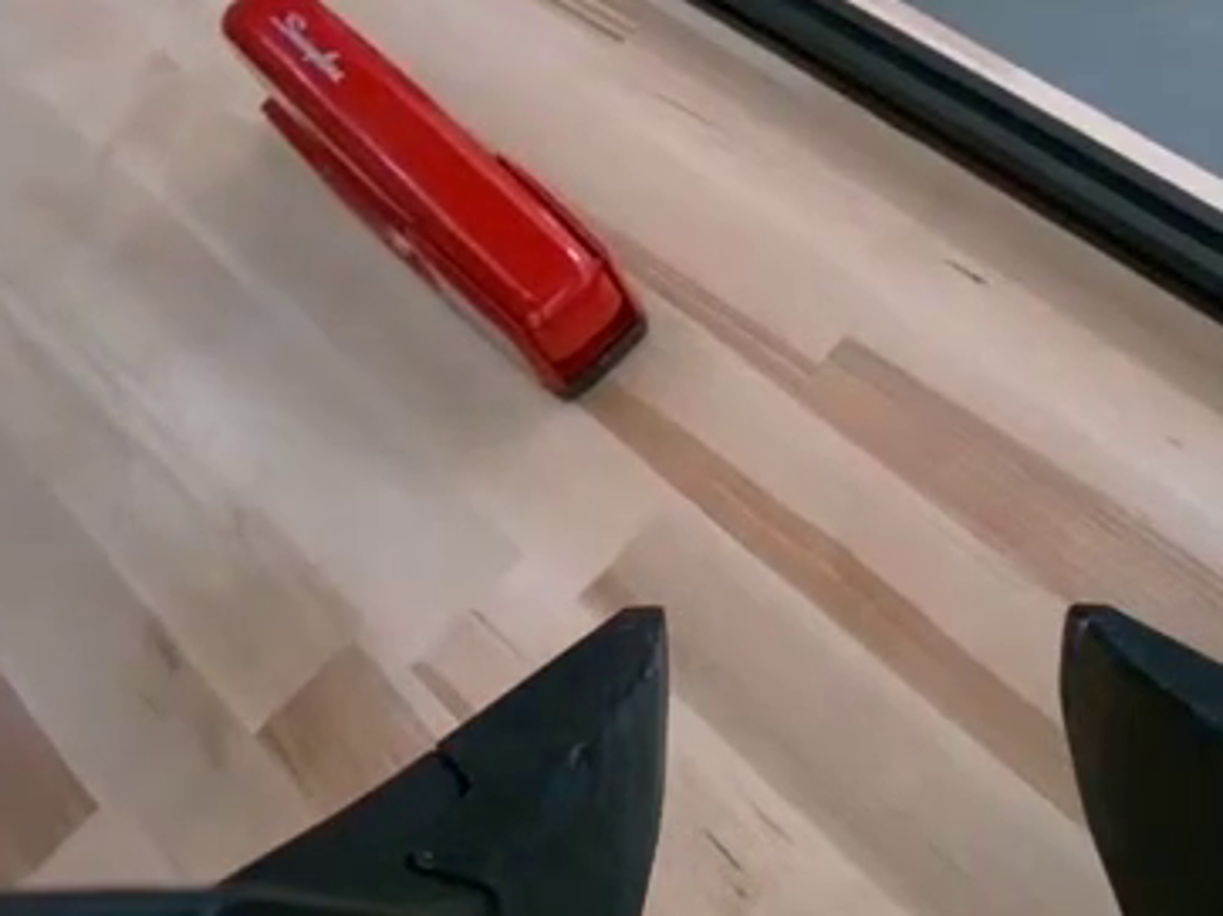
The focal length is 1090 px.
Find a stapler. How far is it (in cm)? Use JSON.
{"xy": [474, 224], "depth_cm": 31.7}
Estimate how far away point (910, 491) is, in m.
0.315
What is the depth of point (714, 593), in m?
0.311
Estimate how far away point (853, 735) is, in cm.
29.0
